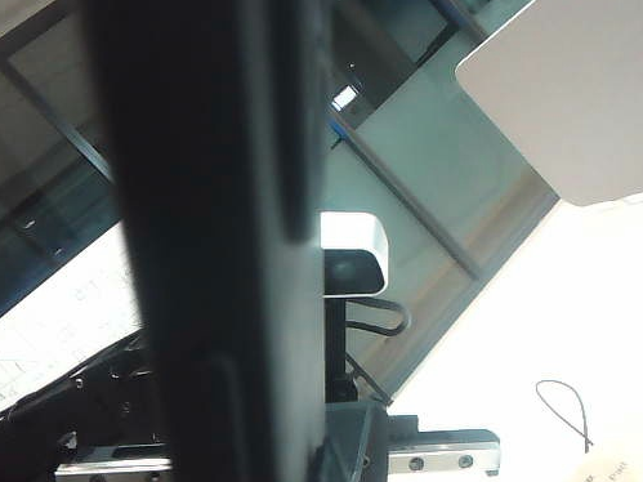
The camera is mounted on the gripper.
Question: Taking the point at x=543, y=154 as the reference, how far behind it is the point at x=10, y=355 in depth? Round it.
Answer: The point at x=10, y=355 is 1.3 meters farther back.

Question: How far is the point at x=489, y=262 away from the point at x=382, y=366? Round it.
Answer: Roughly 0.9 meters.

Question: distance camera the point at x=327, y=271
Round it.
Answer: It's about 0.2 meters away.

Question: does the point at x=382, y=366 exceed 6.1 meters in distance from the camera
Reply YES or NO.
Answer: NO.

